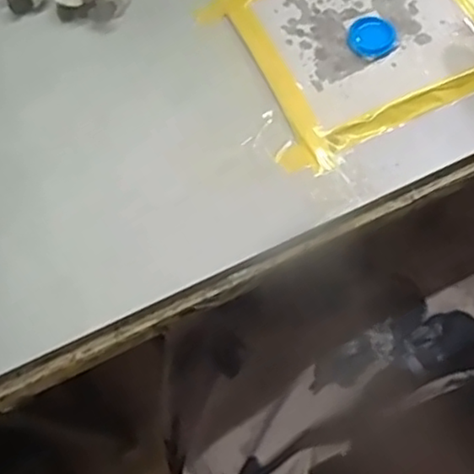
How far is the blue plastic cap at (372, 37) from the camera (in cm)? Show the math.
Endpoints: (346, 38), (398, 38)
Real size ≈ 3.2 cm
Apparent size = 398 − 346 = 52 px
Focal length ≈ 670 px
Depth = focal length × real size ÷ apparent size = 670 × 3.2 ÷ 52 = 41.2 cm
